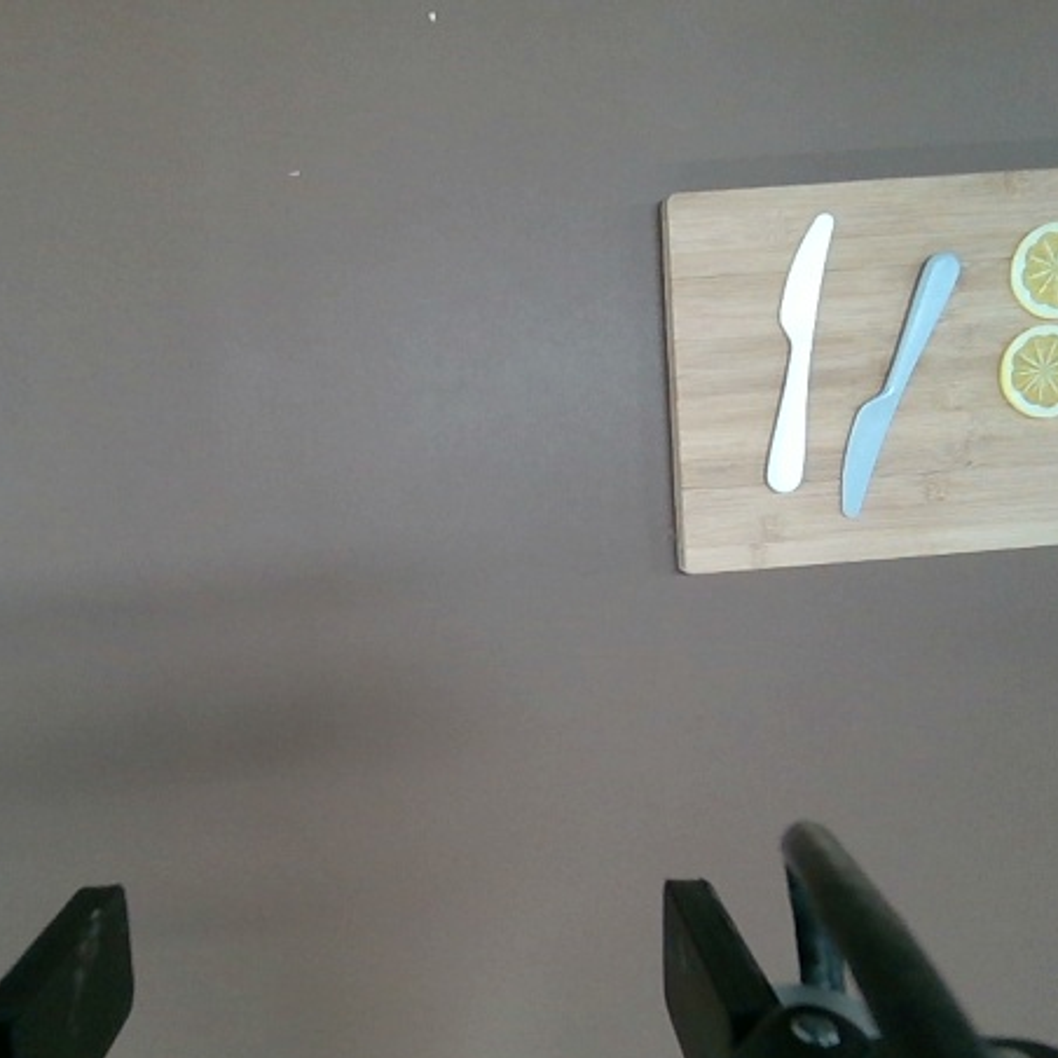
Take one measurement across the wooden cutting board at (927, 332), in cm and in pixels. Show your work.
True span ≈ 23.7 cm
Edge pixels: (918, 180), (942, 553)
Span in pixels = √((942 - 918)² + (553 - 180)²) = 374 px
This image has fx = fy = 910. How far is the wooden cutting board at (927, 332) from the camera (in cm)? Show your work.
Distance = focal length · true span / span in pixels = 910 · 23.7 / 374 = 57.7 cm
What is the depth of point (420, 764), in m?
0.607
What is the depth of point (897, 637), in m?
0.607
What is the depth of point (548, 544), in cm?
59.3
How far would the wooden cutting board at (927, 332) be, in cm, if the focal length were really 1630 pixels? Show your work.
Distance = focal length · true span / span in pixels = 1630 · 23.7 / 374 = 103.3 cm
